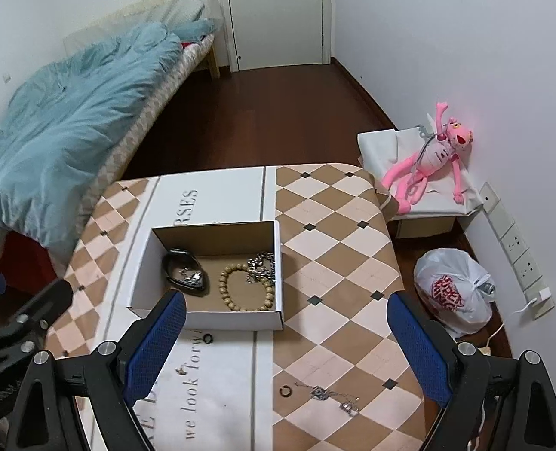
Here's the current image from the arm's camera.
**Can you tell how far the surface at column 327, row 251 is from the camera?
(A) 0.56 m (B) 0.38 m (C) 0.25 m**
(B) 0.38 m

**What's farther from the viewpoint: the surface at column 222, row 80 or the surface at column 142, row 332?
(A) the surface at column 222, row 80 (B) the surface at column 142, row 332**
(A) the surface at column 222, row 80

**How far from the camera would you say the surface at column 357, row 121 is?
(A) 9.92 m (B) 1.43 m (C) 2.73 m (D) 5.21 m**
(B) 1.43 m

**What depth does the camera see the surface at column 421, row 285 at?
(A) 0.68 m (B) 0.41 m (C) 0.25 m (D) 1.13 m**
(A) 0.68 m

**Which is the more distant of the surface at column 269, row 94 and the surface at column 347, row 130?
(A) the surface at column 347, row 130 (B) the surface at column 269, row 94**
(B) the surface at column 269, row 94

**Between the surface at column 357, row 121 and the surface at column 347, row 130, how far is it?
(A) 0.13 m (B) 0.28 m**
(A) 0.13 m

